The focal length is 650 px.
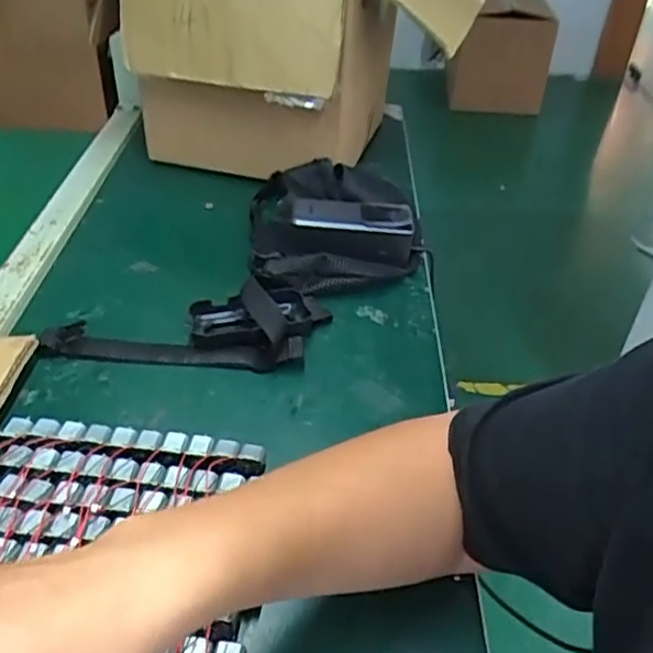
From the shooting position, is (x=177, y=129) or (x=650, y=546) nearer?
(x=650, y=546)

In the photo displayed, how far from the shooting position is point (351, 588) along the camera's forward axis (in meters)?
0.36

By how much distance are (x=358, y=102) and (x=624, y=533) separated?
0.65 meters

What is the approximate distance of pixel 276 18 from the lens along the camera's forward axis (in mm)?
699

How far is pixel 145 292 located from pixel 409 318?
0.882 feet

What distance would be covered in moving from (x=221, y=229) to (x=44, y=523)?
411 mm

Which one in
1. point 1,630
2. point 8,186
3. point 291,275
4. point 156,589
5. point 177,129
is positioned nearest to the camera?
point 1,630

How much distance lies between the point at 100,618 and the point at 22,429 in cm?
30.0

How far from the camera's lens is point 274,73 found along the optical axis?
0.76 meters

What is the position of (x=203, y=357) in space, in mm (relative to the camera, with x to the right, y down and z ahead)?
(-109, 28, 580)

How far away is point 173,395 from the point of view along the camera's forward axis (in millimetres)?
541

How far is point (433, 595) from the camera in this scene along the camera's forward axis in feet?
1.35

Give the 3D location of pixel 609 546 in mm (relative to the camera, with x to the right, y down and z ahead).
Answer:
(123, 95, 282)

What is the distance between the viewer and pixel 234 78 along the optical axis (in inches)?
29.37

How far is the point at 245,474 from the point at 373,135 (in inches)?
27.44

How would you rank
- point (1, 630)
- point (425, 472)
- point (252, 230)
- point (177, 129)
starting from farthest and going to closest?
point (177, 129), point (252, 230), point (425, 472), point (1, 630)

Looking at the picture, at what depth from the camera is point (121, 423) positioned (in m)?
0.51

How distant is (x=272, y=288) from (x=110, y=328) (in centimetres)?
15.6

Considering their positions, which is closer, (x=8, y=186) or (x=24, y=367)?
(x=24, y=367)

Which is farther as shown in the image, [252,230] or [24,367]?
[252,230]

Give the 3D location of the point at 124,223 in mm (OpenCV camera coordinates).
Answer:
(-229, -117, 739)

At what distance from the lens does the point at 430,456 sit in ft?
1.23

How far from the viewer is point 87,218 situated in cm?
73.9
